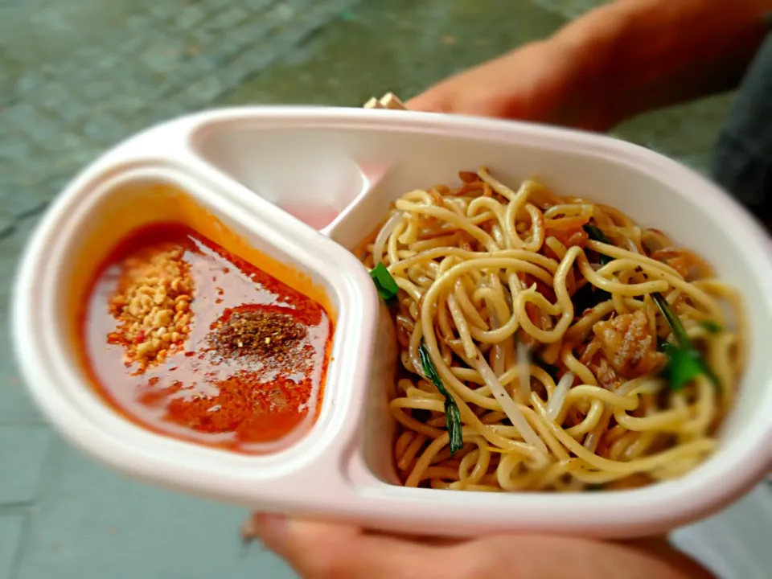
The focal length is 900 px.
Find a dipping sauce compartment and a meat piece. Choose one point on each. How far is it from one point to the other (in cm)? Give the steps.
Dipping sauce compartment: pixel (203, 342), depth ≈ 29.1 cm
Meat piece: pixel (630, 344), depth ≈ 27.5 cm
Gap across the image ≈ 13.4 cm
Depth gap = 29.1 - 27.5 = 1.6 cm
Straight-line distance = √(gap across the image² + depth gap²) = √(13.4² + 1.6²) = 13.5 cm
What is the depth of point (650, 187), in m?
0.298
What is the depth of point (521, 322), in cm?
29.4
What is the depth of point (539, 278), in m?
0.305
